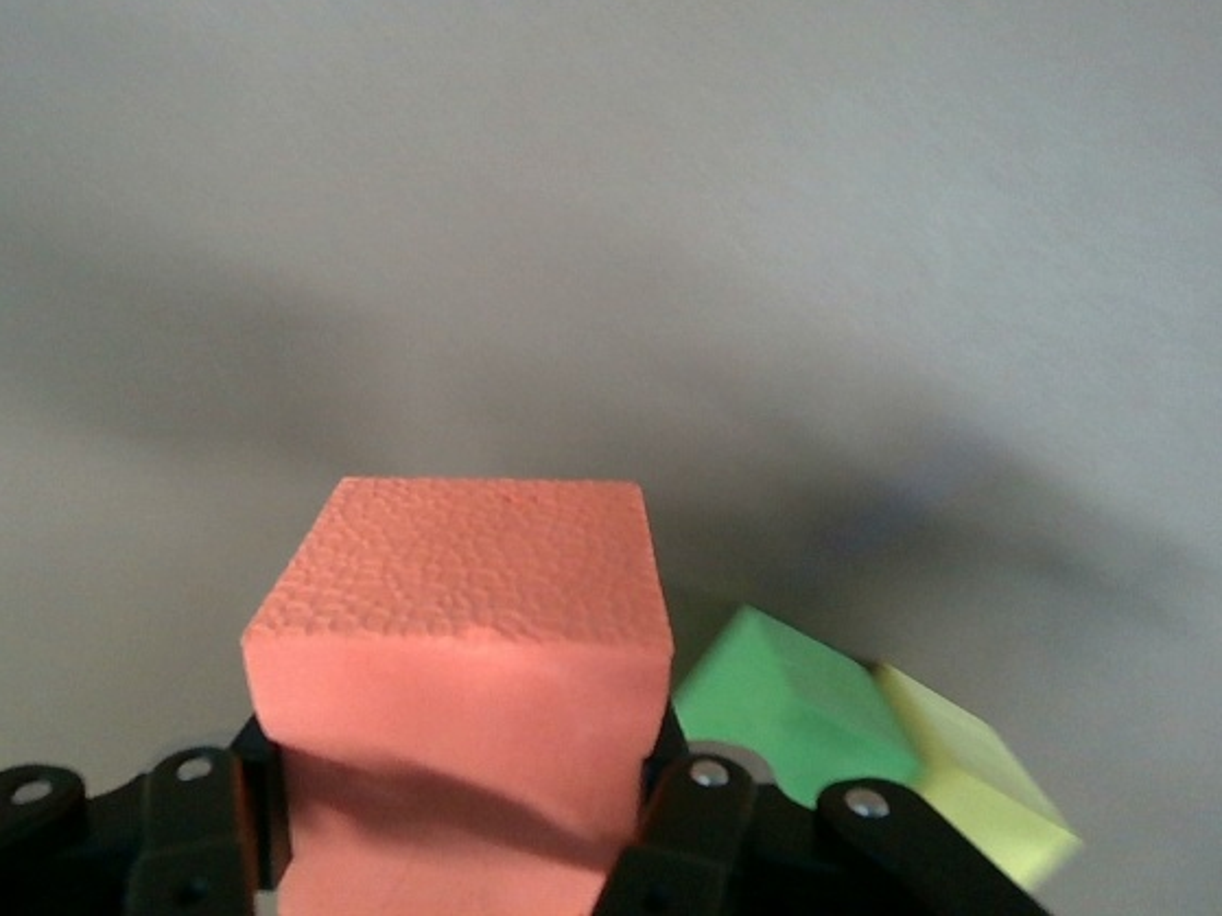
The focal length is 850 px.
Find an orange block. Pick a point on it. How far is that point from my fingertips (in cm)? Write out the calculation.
Where the fingertips would meet: pixel (476, 720), depth ≈ 16.4 cm
Orange block: pixel (462, 641), depth ≈ 12.0 cm
Ahead = object depth - fingertip depth = 12.0 - 16.4 = -4.4 cm
Right of the fingertips ≈ 0.1 cm
Down from the fingertips ≈ -2.8 cm
Distance = √(ahead² + right² + down²) = √((-4.4)² + 0.1² + (-2.8)²) = 5.2 cm
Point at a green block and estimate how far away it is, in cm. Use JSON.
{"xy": [772, 691], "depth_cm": 30.3}
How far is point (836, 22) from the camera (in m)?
0.282
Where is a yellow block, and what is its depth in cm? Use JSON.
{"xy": [982, 790], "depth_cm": 30.6}
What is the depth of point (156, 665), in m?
0.351
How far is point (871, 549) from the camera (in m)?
0.343
